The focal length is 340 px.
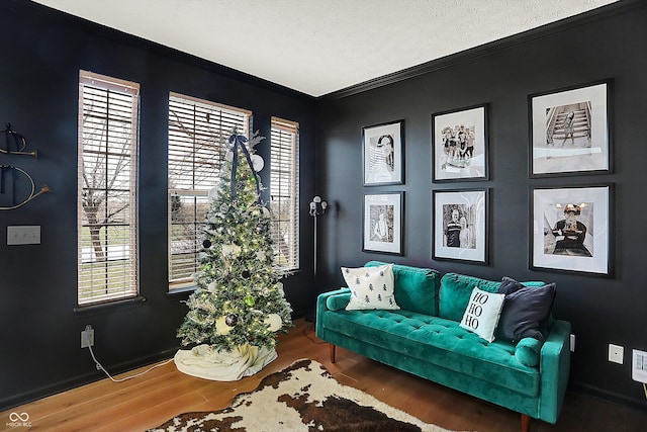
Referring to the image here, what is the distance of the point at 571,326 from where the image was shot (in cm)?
268

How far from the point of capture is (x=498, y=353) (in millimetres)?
2266

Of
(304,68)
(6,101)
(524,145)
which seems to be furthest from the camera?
(304,68)

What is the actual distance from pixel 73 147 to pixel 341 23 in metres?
2.33

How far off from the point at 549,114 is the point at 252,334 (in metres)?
3.14

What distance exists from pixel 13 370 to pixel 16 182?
1344 mm

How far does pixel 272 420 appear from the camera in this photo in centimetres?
227

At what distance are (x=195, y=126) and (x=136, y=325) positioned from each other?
1.94 m

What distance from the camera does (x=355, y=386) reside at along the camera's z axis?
2738mm

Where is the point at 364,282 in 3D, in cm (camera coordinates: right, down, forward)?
(39, 64, 328)

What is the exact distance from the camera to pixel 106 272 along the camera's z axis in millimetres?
2871

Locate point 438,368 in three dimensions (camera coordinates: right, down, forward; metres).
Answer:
(0.84, 1.12, 2.48)

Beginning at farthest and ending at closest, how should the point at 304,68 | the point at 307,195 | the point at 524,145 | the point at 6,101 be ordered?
the point at 307,195 > the point at 304,68 > the point at 524,145 > the point at 6,101

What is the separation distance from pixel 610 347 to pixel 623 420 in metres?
0.47

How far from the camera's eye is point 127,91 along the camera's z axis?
299 cm

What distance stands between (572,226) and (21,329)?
422cm

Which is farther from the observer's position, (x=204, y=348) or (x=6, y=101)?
(x=204, y=348)

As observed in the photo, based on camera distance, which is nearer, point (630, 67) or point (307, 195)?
point (630, 67)

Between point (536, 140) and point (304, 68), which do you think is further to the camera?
point (304, 68)

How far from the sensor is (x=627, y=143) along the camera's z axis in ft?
8.09

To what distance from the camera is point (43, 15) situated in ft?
8.32

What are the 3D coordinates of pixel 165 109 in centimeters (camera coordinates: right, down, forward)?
(-148, -99, 318)

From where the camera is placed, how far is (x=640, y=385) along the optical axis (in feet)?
7.93
